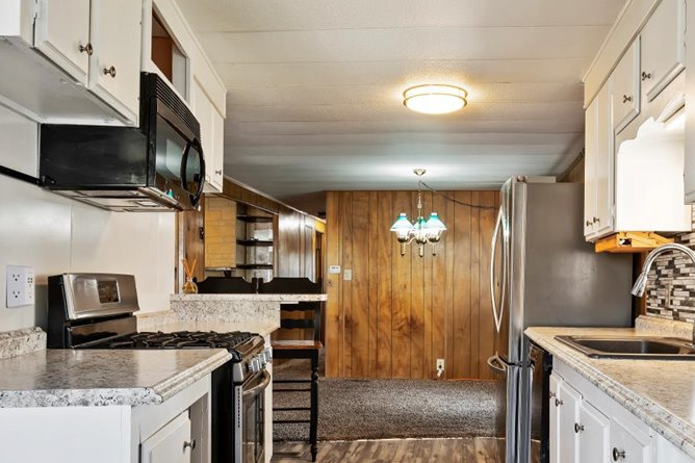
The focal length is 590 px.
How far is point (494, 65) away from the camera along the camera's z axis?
3015mm

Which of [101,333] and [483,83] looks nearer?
[101,333]

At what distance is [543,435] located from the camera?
2603 mm

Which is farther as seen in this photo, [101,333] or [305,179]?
[305,179]

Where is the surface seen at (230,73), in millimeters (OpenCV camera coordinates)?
(-594, -826, 3367)

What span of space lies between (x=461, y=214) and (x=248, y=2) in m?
4.66

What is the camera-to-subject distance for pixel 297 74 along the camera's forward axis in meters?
3.32

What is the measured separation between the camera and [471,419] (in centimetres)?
469

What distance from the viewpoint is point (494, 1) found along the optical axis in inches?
93.9

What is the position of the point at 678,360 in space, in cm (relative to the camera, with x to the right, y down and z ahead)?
(105, 41, 173)

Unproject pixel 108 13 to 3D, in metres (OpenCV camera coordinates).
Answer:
(-0.69, -0.64, 1.94)

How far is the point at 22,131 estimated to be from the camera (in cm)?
210

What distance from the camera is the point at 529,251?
3291 mm

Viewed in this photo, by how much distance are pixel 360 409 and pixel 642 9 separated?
4.00 m

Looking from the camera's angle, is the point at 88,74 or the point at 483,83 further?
the point at 483,83

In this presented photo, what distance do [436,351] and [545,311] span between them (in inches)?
143

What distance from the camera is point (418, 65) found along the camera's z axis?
309 cm

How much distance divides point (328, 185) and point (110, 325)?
455 centimetres

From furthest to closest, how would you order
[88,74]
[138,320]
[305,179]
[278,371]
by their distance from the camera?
1. [278,371]
2. [305,179]
3. [138,320]
4. [88,74]

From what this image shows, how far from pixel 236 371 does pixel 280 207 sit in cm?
652

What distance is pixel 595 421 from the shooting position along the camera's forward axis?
1651mm

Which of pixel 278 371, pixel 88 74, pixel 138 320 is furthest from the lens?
pixel 278 371

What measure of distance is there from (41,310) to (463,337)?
523cm
